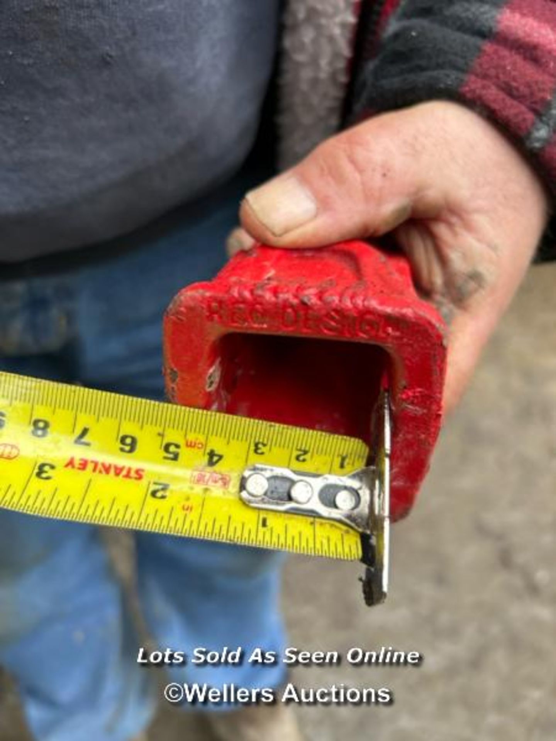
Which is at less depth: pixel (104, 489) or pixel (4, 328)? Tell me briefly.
The closer one is pixel (104, 489).
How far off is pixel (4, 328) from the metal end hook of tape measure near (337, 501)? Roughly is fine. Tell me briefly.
Just about 12 centimeters.
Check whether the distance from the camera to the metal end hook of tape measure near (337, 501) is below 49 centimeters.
Yes.
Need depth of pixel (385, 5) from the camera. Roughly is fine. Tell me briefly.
That's 33 centimeters.
